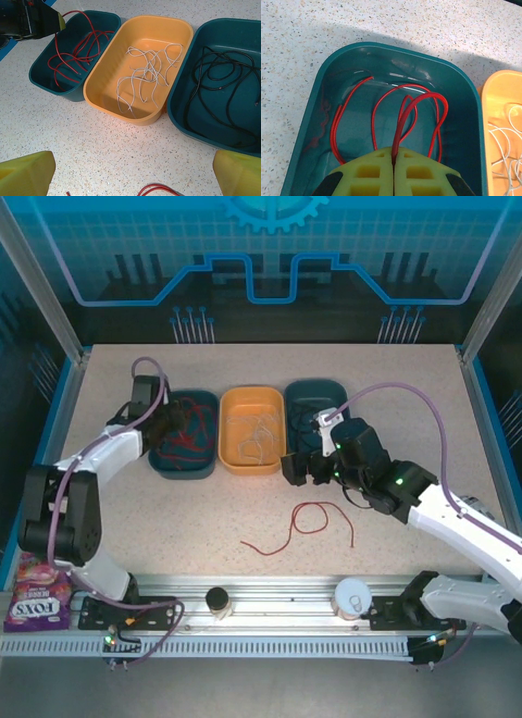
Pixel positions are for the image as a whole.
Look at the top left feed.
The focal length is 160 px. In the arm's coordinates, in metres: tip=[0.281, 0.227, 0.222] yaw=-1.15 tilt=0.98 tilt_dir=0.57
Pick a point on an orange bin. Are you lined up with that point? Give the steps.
Orange bin: at (122, 111)
Spot straight below the gripper: (160, 177)
Gap right in the picture: about -0.068 m
Gap up in the picture: about 0.128 m
Picture right, in the arm's axes = (cos(yaw), sin(yaw)) = (cos(-1.15), sin(-1.15)) = (0.408, -0.913)
Picture up, in the arm's axes = (-sin(yaw), cos(yaw)) = (0.913, 0.408)
Move = gap right * picture right + gap up * picture up = -0.068 * (0.408, -0.913) + 0.128 * (0.913, 0.408) = (0.089, 0.114) m
Target = tip + move = (0.281, 0.227) + (0.089, 0.114) = (0.370, 0.341) m
Distance to move = sqrt(0.089^2 + 0.114^2) = 0.145 m
Lined up (within 0.02 m)? 0.145 >= 0.02, so no
